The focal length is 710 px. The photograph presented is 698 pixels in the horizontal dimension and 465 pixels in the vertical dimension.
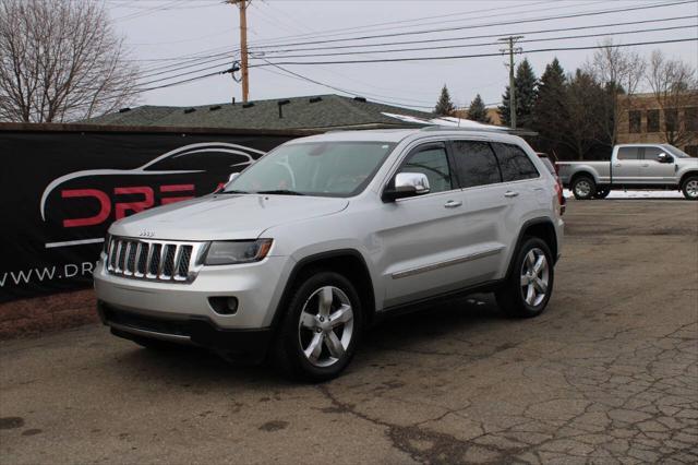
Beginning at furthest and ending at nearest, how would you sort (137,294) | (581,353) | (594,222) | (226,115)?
(226,115) → (594,222) → (581,353) → (137,294)

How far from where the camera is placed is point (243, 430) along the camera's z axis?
4.20m

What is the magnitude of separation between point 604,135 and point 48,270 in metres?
56.2

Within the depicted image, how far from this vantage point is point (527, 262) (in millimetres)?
7023

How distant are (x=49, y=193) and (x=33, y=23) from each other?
2661cm

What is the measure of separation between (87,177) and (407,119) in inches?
775

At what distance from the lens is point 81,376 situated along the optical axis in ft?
17.7

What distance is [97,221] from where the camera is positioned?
7.72 m

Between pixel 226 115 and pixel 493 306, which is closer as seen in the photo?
pixel 493 306

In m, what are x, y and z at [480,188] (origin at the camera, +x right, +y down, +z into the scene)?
(1.21, -0.41, 6.52)

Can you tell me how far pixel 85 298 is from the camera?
7488 mm

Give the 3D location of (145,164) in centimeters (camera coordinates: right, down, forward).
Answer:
(-239, -80, 827)

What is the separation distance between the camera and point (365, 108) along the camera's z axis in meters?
28.7

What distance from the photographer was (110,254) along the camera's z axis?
5.29 meters

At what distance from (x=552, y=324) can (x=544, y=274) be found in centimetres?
68

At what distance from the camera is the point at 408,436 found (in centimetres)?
407

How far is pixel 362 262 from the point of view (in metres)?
5.23

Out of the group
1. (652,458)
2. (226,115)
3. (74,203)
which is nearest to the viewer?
(652,458)

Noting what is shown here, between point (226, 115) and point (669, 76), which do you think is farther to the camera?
point (669, 76)

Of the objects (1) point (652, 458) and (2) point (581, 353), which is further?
(2) point (581, 353)

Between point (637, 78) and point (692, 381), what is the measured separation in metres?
55.2

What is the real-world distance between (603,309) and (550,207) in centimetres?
121

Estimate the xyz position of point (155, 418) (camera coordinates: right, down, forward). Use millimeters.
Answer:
(-1212, 1164, 4418)
